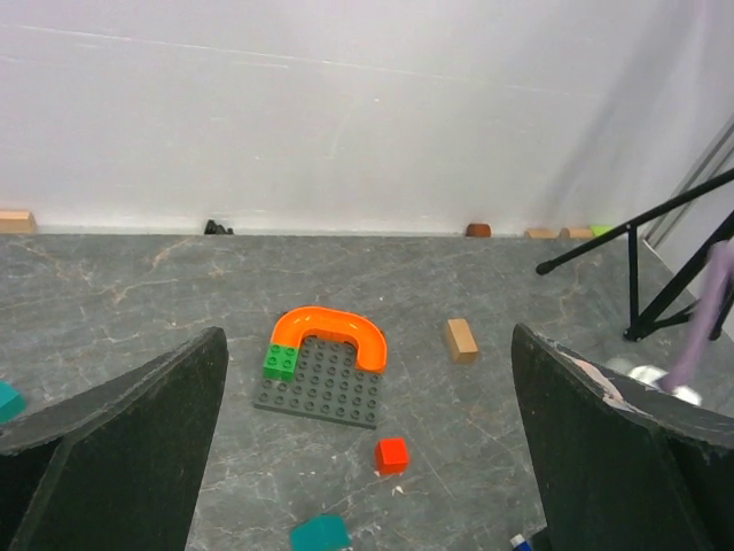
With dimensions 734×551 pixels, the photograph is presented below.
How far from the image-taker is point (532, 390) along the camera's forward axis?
0.415 feet

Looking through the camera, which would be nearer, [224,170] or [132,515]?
[132,515]

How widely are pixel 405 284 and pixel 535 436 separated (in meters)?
0.554

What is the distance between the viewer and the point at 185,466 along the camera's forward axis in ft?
0.374

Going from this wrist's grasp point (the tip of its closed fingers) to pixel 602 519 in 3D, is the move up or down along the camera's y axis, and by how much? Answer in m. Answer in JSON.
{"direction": "down", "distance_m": 0.026}

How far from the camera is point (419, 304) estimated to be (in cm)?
65.5

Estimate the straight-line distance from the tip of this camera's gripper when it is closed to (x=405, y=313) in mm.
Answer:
493

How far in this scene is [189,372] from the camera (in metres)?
0.117

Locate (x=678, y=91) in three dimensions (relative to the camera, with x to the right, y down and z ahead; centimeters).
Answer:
(45.2, -26.8, 70.8)

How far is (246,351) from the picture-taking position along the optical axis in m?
0.549

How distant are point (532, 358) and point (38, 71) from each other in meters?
0.592

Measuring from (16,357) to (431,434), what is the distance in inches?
16.78

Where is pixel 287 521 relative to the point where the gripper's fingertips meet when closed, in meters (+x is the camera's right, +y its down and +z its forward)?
(-0.070, 0.197, 0.285)

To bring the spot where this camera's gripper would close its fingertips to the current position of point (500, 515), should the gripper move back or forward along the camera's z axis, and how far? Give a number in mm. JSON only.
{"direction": "forward", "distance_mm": 326}

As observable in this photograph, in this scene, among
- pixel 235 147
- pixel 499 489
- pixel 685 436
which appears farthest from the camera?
pixel 235 147

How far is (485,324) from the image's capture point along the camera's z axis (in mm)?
655

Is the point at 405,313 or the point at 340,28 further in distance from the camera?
the point at 405,313

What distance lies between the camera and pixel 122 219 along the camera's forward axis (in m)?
0.657

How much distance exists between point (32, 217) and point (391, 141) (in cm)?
46.7

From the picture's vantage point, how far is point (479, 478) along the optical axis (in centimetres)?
49.9

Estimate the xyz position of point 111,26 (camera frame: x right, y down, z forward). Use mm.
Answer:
(-258, -251, 501)

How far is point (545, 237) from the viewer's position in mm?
846

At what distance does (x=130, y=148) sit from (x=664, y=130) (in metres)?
0.764

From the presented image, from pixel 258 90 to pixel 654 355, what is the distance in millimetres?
627

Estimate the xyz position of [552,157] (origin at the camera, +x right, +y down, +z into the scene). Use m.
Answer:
(0.281, -0.178, 0.746)

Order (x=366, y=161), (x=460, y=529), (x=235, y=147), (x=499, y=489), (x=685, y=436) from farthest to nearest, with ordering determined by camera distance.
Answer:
(x=366, y=161) → (x=235, y=147) → (x=499, y=489) → (x=460, y=529) → (x=685, y=436)

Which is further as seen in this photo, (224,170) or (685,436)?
(224,170)
